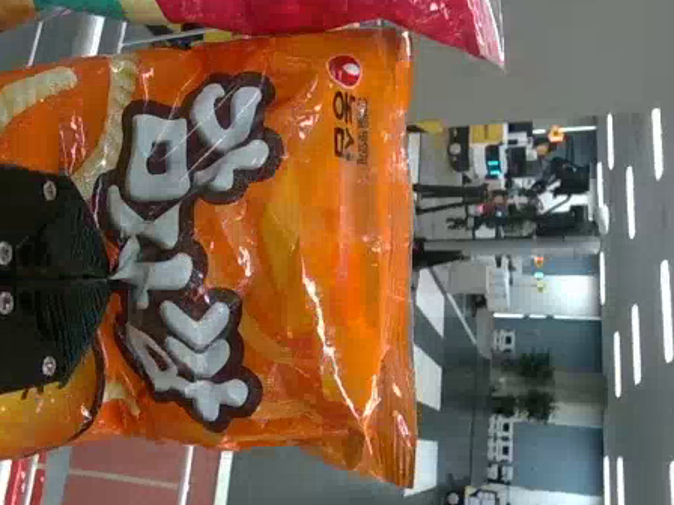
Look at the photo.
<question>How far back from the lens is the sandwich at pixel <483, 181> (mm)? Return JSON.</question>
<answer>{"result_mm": null}</answer>
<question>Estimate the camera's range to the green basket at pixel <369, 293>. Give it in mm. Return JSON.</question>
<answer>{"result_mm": null}</answer>
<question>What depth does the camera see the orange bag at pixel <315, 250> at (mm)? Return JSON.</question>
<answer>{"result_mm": 170}</answer>
